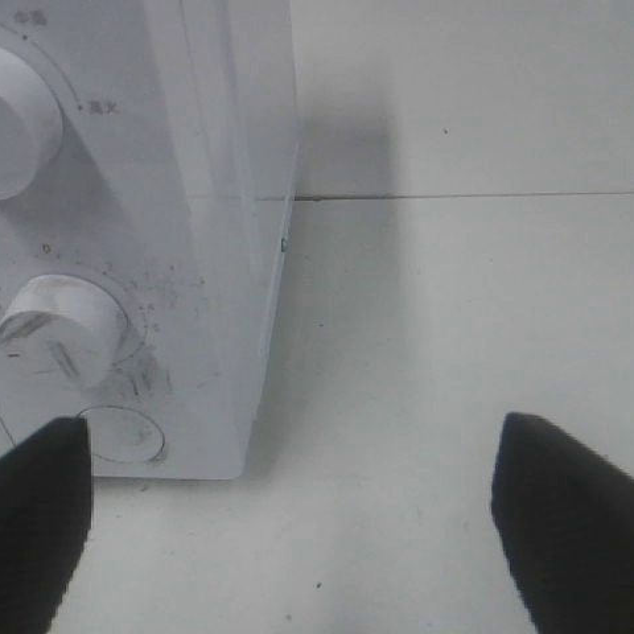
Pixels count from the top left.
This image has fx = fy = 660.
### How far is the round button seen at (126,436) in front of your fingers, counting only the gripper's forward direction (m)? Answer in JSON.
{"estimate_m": 0.131}

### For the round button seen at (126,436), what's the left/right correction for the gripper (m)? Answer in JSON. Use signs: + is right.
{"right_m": -0.065}

